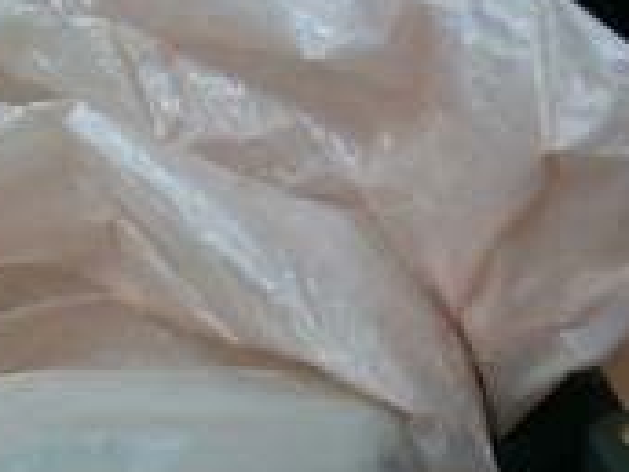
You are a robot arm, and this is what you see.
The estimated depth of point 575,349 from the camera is 82 millimetres.
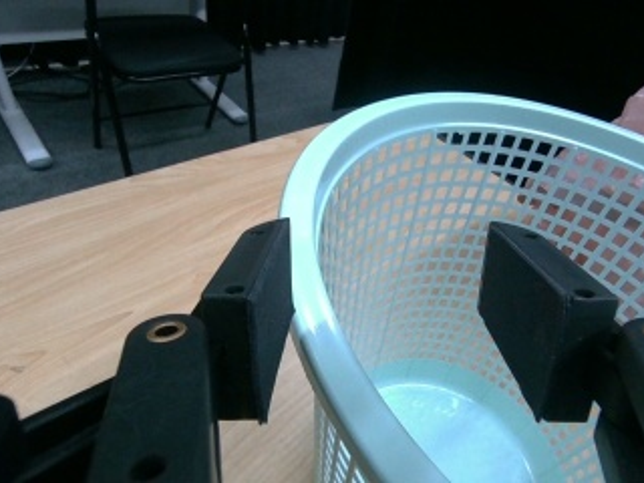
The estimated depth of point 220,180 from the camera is 581 millimetres.
